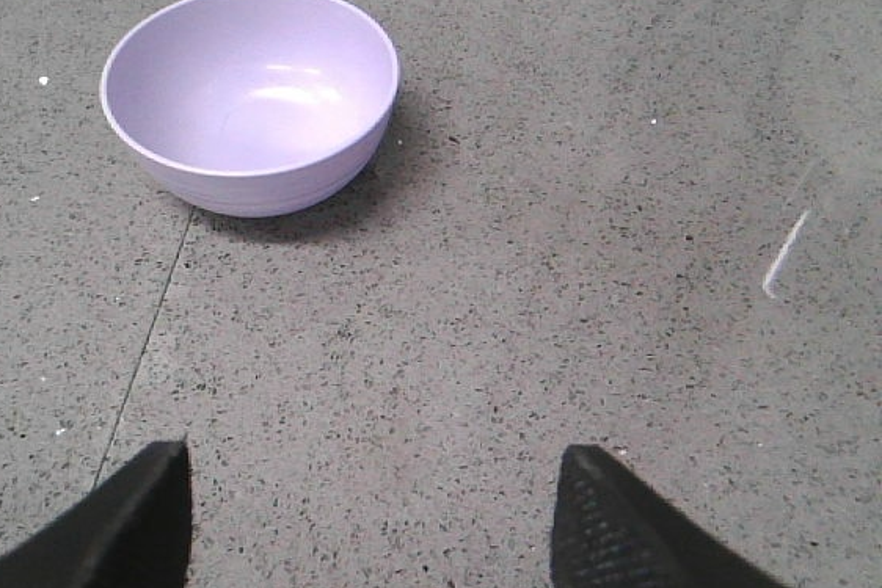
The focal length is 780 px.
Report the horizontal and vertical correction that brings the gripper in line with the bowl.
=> Left 6.4cm / up 2.8cm
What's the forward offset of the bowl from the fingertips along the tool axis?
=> 31.6cm
